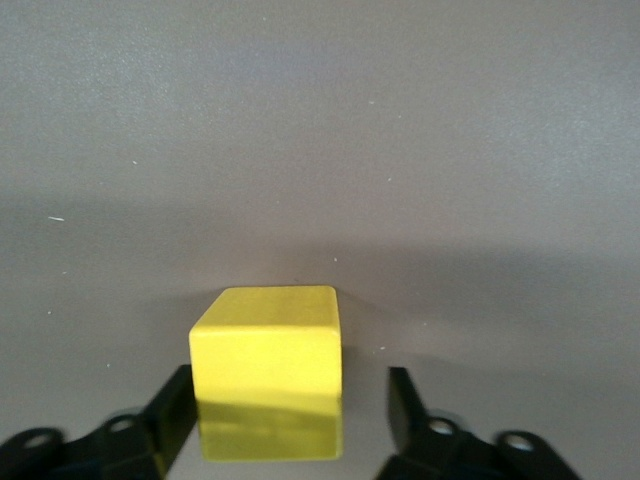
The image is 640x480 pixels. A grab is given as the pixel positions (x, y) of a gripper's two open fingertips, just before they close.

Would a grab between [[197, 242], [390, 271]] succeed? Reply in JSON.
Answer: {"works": false, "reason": "slips"}

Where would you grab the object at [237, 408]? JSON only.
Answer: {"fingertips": [[183, 294], [366, 412]]}

